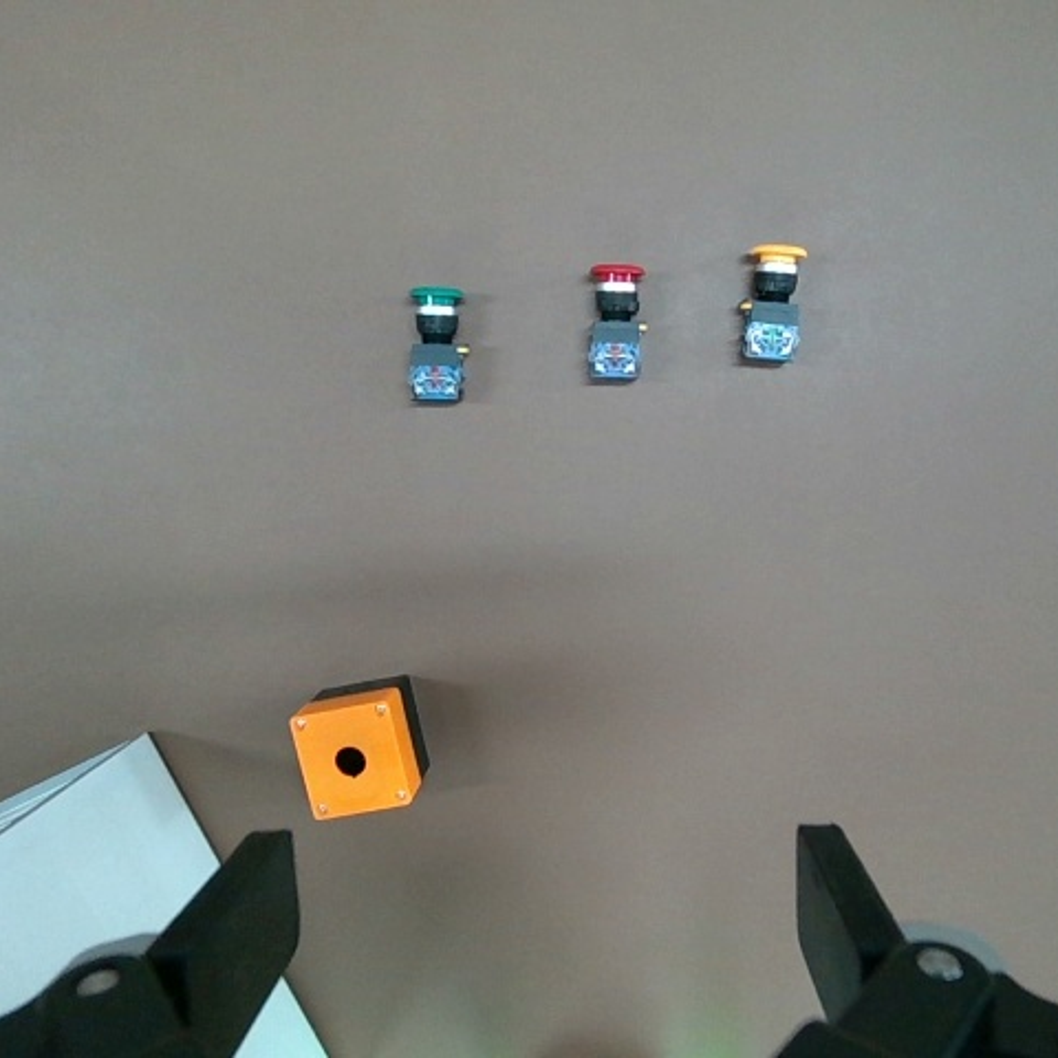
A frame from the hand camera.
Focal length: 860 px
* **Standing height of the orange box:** 6.4 cm.
